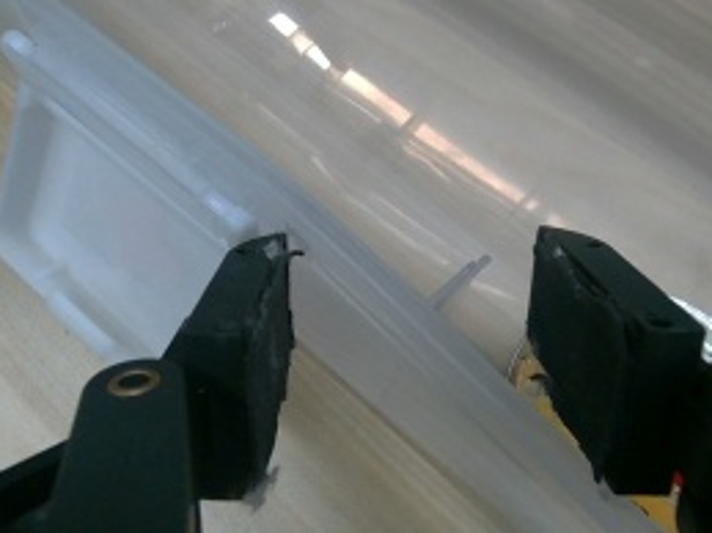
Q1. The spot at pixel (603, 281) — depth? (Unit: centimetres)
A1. Around 8.1 cm.

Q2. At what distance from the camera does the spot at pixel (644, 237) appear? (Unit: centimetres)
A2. I'd estimate 20.2 cm.

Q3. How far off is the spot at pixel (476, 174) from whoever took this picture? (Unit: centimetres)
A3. It's about 21.0 cm away.

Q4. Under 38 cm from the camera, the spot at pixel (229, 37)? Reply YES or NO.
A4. YES

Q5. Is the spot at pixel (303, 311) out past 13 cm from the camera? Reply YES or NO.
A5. YES

